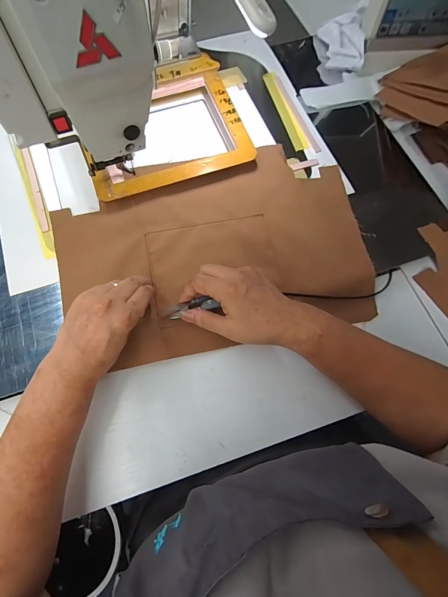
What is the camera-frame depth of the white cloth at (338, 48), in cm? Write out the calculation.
Edge pixels: (339, 15), (339, 83)
Real size parallel to the image plane: about 11.8 cm
Size in pixels = 83 - 15 = 68 px
Focal length: about 290 px
Depth = focal length * real size / size in pixels = 290 * 11.8 / 68 = 50.3 cm
